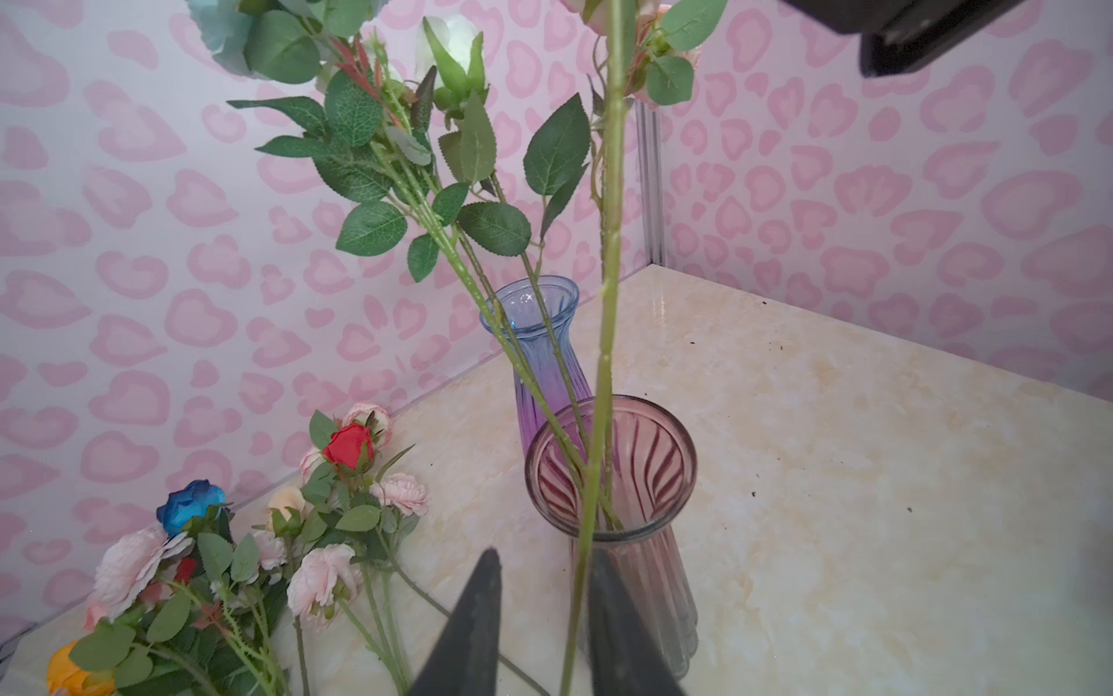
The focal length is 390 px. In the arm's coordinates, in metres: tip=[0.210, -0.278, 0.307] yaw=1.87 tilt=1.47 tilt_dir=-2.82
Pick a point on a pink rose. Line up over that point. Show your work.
Pink rose: pixel (326, 564)
Where the gripper would land: below the image
Gap right in the image: about -0.284 m
Gap up in the image: about 0.186 m
Image right, in the arm's axes = (cos(yaw), sin(yaw)) = (cos(1.87), sin(1.87)) = (-0.295, 0.956)
Image up, in the arm's axes = (-sin(yaw), cos(yaw)) = (-0.956, -0.295)
Move = gap right * image right + gap up * image up = -0.284 * (-0.295, 0.956) + 0.186 * (-0.956, -0.295) = (-0.094, -0.326) m
Goal = tip + move = (0.210, -0.278) + (-0.094, -0.326) = (0.116, -0.604) m
Length of the move = sqrt((-0.094)^2 + (-0.326)^2) = 0.339 m
Lined up before the move (within 0.02 m)? 0.339 >= 0.02, so no
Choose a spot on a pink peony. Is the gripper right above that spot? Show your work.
Pink peony: pixel (400, 491)
Where the gripper would land: below the image
Gap right in the image: about -0.217 m
Gap up in the image: about 0.252 m
Image right, in the arm's axes = (cos(yaw), sin(yaw)) = (cos(1.87), sin(1.87)) = (-0.295, 0.956)
Image up, in the arm's axes = (-sin(yaw), cos(yaw)) = (-0.956, -0.295)
Move = gap right * image right + gap up * image up = -0.217 * (-0.295, 0.956) + 0.252 * (-0.956, -0.295) = (-0.177, -0.282) m
Goal = tip + move = (0.210, -0.278) + (-0.177, -0.282) = (0.033, -0.560) m
Length of the move = sqrt((-0.177)^2 + (-0.282)^2) = 0.333 m
Lined up (within 0.02 m)? 0.333 >= 0.02, so no
